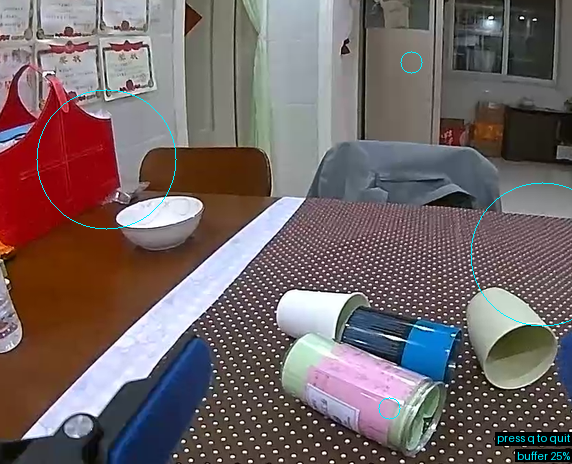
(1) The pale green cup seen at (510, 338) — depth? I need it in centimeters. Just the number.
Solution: 37.7
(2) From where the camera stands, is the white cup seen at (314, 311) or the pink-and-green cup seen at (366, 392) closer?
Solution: pink-and-green cup
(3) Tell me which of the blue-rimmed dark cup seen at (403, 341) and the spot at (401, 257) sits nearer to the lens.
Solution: blue-rimmed dark cup seen at (403, 341)
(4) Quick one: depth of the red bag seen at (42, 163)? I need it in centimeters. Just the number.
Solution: 82.4
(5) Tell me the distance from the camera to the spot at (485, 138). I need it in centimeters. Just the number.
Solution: 454.1
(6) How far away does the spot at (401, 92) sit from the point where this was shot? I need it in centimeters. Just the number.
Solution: 378.2
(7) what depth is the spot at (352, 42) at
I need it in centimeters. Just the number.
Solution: 317.8
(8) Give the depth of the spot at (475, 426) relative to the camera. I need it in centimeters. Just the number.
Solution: 32.5
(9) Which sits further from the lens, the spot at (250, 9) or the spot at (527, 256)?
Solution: spot at (250, 9)
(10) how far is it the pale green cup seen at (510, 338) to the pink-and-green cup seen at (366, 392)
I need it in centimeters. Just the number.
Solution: 17.7
